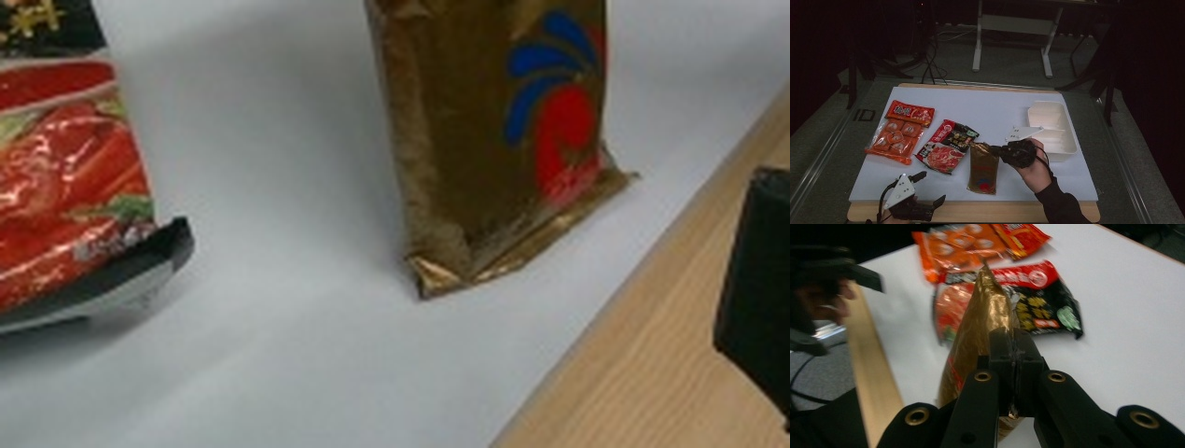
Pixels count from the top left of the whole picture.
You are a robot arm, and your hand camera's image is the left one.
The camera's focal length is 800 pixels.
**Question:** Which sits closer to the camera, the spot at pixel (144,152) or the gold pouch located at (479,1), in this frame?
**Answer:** gold pouch located at (479,1)

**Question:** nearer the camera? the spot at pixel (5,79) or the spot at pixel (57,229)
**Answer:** spot at pixel (57,229)

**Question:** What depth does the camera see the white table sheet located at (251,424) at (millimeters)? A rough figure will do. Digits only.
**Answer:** 184

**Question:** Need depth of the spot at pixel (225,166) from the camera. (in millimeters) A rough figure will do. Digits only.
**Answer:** 244

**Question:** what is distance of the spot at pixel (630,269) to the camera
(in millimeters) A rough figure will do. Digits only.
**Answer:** 249

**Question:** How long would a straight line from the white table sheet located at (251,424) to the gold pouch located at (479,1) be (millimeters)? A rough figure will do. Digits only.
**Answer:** 115

